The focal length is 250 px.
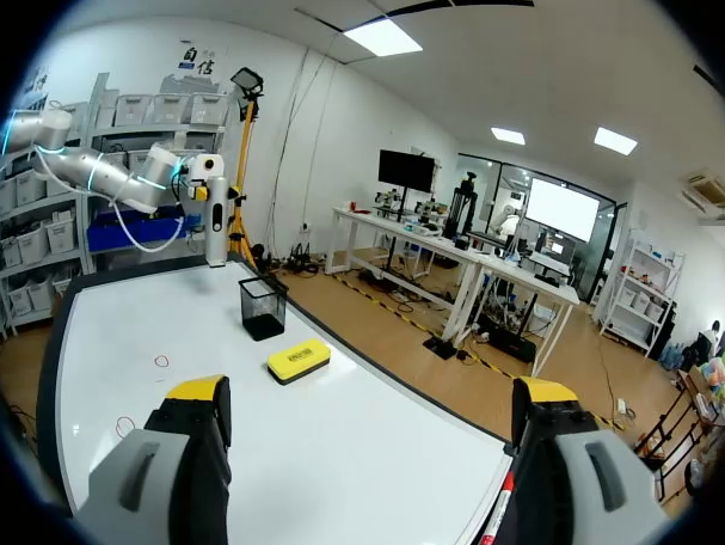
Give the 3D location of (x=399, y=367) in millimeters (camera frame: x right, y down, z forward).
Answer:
(243, 632, 1578)

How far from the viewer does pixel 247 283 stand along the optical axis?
17.69 inches

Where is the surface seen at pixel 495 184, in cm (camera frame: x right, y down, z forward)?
(297.8, -199.1, 487.3)

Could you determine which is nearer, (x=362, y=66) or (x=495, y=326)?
(x=495, y=326)

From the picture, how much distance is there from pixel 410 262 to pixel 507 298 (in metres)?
1.53

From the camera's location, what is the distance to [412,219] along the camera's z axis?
106.85 inches

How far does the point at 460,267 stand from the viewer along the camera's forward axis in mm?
4112

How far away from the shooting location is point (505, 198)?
4834 mm

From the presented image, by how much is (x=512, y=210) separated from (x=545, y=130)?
197.5 centimetres

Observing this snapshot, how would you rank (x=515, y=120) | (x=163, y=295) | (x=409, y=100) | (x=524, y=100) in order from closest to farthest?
(x=163, y=295) → (x=524, y=100) → (x=515, y=120) → (x=409, y=100)

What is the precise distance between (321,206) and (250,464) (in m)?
3.09

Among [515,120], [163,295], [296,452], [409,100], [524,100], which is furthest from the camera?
[409,100]

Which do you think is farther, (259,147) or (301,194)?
(301,194)

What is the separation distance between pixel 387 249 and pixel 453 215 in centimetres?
127.6

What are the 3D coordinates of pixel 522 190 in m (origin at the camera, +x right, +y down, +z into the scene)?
(3.564, -1.841, 4.593)

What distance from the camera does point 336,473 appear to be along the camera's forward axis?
0.753 feet

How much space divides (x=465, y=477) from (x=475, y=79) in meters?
3.48

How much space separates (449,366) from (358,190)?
8.765 ft

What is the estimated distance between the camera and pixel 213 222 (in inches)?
17.03

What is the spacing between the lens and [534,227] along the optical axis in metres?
2.42

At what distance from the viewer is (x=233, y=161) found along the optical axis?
6.734 feet

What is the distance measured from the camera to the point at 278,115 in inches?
86.78

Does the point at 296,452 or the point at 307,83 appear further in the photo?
the point at 307,83
